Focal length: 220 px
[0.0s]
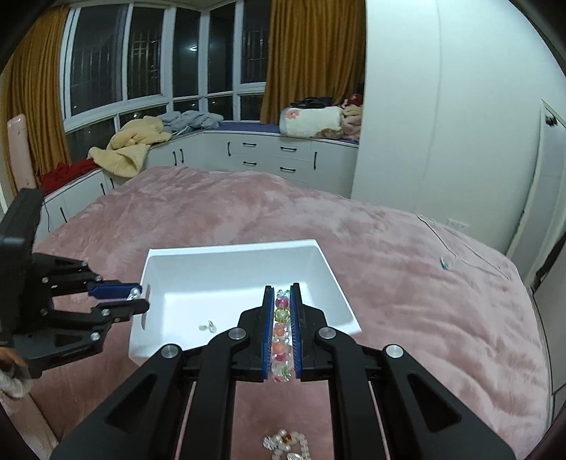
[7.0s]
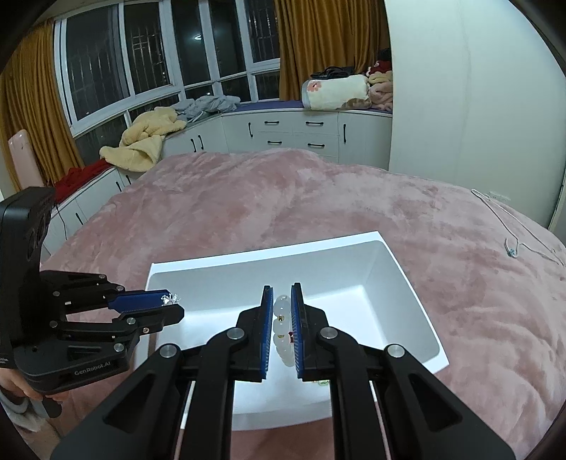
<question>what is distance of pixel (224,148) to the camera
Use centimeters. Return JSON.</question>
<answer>{"answer_cm": 184.4}</answer>
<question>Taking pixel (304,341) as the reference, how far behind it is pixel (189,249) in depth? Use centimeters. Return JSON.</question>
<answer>{"answer_cm": 27.2}</answer>
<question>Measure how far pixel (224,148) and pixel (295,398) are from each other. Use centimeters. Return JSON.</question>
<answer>{"answer_cm": 199.9}</answer>
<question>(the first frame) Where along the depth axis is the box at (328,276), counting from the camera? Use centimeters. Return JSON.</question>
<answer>{"answer_cm": 33.1}</answer>
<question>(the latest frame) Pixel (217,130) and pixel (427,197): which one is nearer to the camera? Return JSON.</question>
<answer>{"answer": "pixel (427,197)"}</answer>
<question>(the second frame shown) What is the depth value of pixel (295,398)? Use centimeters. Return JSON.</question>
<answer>{"answer_cm": 20.4}</answer>
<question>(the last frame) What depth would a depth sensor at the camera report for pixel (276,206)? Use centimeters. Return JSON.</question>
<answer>{"answer_cm": 46.7}</answer>
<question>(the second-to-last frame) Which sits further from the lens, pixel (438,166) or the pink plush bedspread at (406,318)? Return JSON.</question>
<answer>{"answer": "pixel (438,166)"}</answer>
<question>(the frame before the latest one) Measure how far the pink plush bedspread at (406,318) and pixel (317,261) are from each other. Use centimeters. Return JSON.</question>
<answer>{"answer_cm": 21.1}</answer>
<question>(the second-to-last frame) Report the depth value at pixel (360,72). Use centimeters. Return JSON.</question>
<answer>{"answer_cm": 139.7}</answer>
